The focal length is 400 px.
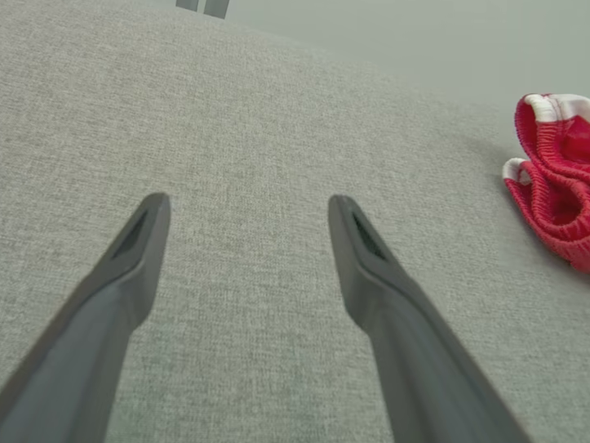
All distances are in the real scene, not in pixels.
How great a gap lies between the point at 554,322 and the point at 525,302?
0.016m

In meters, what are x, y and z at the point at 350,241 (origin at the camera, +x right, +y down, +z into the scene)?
(0.012, 0.004, 0.089)

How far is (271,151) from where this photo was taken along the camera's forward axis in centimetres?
21.8

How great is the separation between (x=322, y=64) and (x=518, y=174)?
160 millimetres

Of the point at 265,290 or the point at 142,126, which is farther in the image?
the point at 142,126

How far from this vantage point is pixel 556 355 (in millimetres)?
205

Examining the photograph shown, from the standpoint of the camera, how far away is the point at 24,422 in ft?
0.174

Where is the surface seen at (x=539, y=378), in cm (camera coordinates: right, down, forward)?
(10.6, 6.8, 19.3)

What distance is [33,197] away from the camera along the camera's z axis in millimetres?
147

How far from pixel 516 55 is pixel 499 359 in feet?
2.343

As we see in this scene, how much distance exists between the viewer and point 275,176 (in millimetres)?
206

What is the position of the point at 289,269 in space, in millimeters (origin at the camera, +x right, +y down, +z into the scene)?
(-3, 20, 174)

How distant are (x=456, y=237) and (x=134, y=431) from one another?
0.182 meters

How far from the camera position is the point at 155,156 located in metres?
0.184

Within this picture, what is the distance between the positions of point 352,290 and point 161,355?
8.0 cm

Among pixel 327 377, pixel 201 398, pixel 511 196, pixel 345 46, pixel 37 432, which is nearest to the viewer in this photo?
pixel 37 432

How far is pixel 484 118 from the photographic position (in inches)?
14.31

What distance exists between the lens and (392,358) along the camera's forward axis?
0.241ft

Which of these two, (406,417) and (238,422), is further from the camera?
(238,422)

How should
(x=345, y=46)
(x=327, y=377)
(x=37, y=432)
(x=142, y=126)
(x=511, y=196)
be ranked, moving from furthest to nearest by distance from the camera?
(x=345, y=46), (x=511, y=196), (x=142, y=126), (x=327, y=377), (x=37, y=432)

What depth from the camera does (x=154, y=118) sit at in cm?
20.0

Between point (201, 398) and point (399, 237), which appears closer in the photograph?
point (201, 398)

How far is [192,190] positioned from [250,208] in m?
0.028
